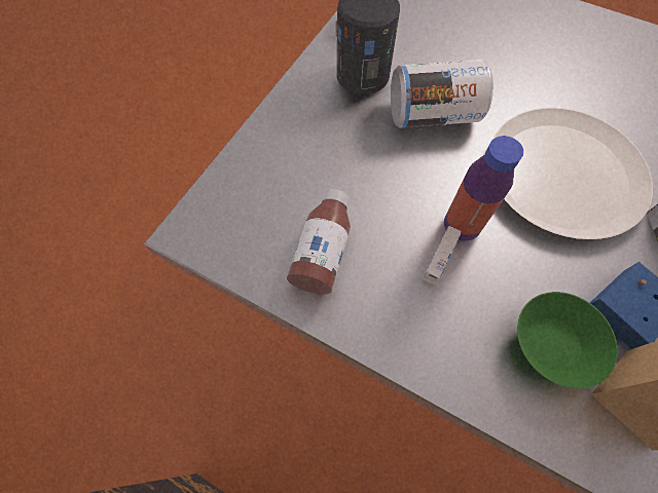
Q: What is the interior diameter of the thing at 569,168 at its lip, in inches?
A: 7
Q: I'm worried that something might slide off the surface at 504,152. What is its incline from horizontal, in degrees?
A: 0
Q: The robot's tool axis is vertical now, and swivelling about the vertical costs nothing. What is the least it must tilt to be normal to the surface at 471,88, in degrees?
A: 38
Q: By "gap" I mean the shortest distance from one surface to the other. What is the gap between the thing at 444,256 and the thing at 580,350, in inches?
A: 3
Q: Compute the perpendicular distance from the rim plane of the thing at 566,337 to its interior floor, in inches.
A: 1
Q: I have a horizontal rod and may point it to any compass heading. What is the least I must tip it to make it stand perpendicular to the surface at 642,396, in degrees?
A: 0
